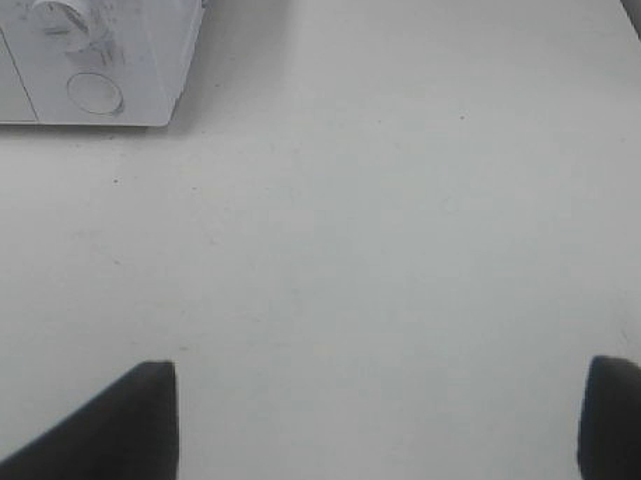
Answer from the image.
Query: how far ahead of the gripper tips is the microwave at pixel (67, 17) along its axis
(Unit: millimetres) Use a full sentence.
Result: The approach depth from the fingertips to the microwave at pixel (67, 17) is about 346 mm.
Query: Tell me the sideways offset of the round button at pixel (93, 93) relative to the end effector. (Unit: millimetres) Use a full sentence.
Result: I need to move sideways to line up with the round button at pixel (93, 93), and the move is 191 mm left.
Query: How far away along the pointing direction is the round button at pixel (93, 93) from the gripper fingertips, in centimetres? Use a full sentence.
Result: To be level with the round button at pixel (93, 93), the gripper must still advance 39.2 cm.
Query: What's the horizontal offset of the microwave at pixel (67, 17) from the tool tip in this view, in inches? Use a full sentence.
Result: The lateral offset of the microwave at pixel (67, 17) from the gripper fingertips is 7.1 in left.
